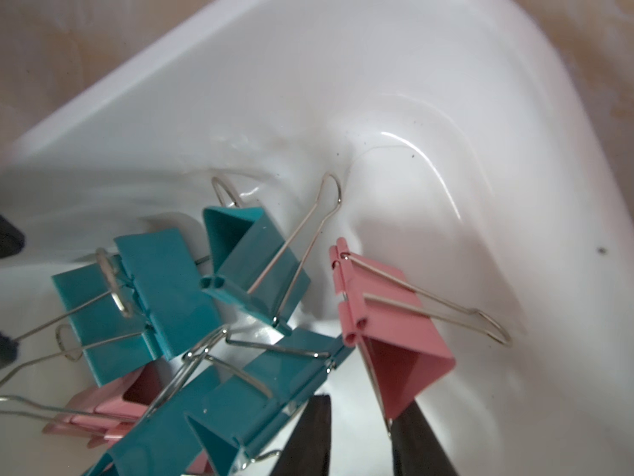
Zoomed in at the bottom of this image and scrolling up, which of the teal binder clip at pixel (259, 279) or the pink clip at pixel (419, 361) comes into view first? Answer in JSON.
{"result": "the pink clip"}

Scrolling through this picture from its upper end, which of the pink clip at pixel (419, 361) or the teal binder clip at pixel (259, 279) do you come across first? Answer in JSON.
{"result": "the teal binder clip"}

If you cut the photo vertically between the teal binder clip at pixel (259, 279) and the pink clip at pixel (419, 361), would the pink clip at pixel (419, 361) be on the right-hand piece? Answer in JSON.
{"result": "yes"}

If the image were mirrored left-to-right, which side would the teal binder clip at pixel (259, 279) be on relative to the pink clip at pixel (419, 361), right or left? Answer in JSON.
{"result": "right"}

